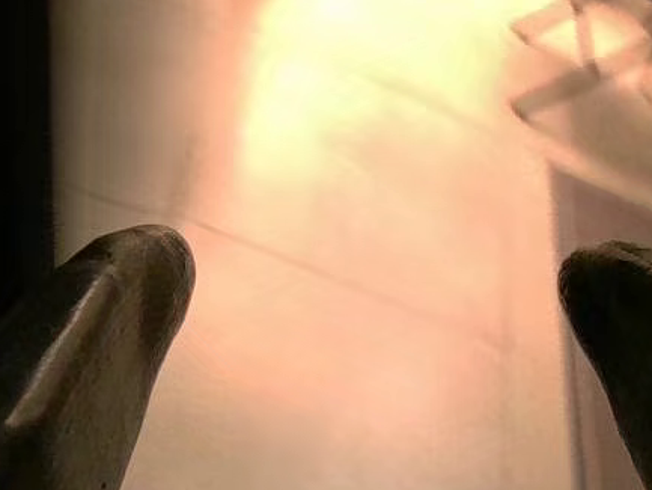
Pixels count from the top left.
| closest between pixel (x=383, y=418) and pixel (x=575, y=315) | pixel (x=575, y=315) |
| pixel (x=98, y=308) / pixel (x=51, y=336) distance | 0.7 cm |
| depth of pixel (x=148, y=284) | 8.5 cm |
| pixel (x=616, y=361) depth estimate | 9.0 cm |
